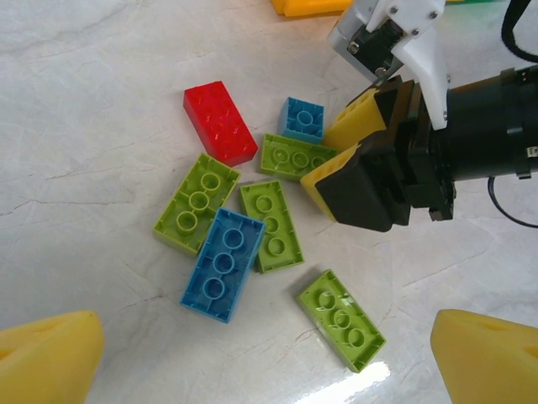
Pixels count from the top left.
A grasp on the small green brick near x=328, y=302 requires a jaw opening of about 1.3 inches.
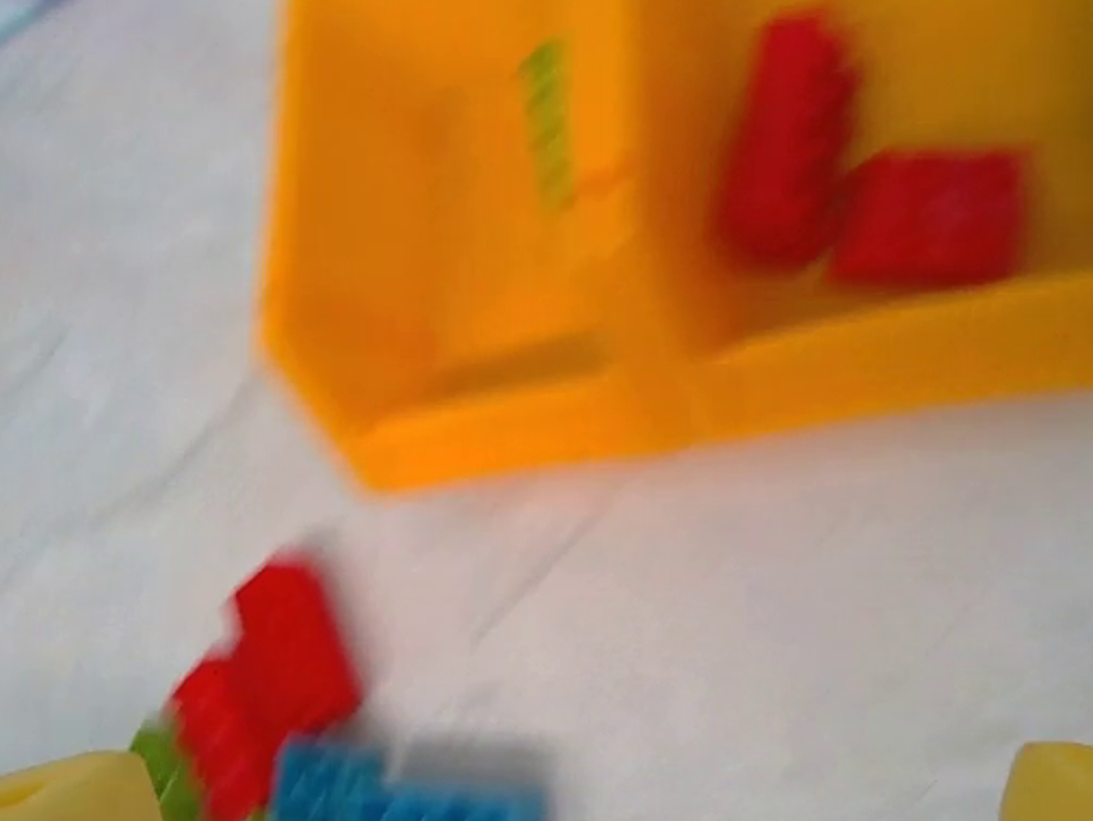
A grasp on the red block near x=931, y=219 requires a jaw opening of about 1.7 inches.
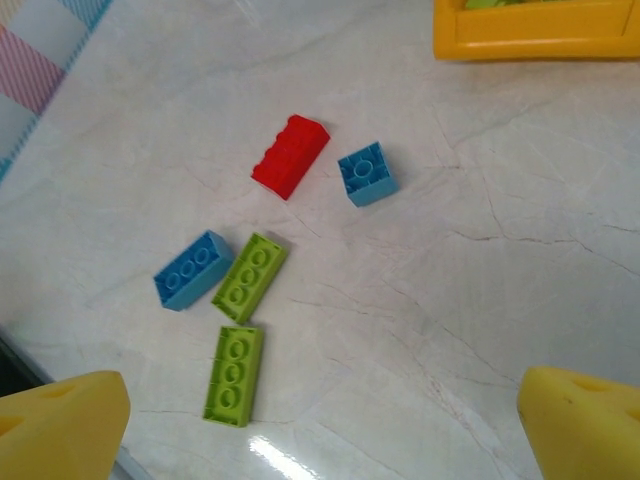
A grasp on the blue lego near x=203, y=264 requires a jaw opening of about 1.5 inches.
